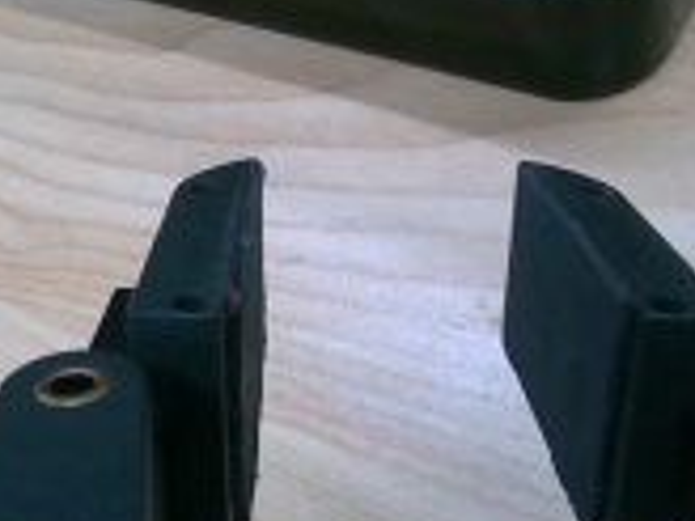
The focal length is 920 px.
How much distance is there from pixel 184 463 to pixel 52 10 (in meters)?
0.201

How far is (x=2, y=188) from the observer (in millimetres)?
211

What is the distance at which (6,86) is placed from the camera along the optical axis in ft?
0.760

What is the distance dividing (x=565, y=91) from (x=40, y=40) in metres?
0.140

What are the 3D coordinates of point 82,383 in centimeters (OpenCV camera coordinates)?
(-2.1, 0.9, 7.1)

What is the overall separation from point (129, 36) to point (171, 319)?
174 millimetres

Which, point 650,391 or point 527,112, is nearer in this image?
point 650,391

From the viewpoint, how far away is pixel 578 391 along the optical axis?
0.084 m

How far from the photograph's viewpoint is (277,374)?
166 mm

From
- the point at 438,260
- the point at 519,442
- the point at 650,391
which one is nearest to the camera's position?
the point at 650,391

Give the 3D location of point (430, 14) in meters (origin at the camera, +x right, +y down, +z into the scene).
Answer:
(0.016, -0.049, 0.182)

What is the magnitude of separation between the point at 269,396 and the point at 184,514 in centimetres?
8.7

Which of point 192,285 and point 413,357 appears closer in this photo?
point 192,285

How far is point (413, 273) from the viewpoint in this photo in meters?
0.171

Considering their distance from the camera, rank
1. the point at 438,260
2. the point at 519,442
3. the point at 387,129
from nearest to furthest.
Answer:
1. the point at 519,442
2. the point at 438,260
3. the point at 387,129

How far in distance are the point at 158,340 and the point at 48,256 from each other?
132mm

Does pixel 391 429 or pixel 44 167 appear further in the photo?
pixel 44 167

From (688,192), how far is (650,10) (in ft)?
0.111

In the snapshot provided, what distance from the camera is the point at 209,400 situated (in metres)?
0.074

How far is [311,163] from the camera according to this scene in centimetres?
19.2

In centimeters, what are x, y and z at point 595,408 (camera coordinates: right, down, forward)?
(2.1, 1.3, 8.0)

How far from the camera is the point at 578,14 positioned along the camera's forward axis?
163 mm

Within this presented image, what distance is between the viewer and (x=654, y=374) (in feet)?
0.245
